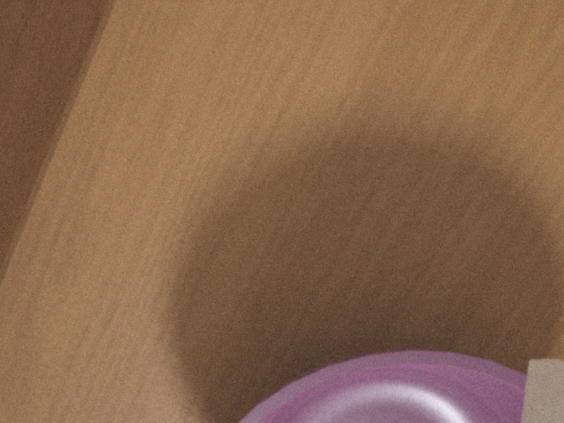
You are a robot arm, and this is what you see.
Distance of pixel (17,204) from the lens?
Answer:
Its depth is about 89.7 centimeters.
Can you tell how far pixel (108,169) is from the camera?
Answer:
I'd say 14.2 centimeters.
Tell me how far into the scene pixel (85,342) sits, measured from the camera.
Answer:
Roughly 15.3 centimeters.
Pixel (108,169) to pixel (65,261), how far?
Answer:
2.6 centimeters or so.
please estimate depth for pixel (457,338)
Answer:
Approximately 16.0 centimeters.
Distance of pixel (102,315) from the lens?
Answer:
15.1 centimeters.
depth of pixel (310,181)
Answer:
Pixel (310,181) sits about 14.6 centimeters away.
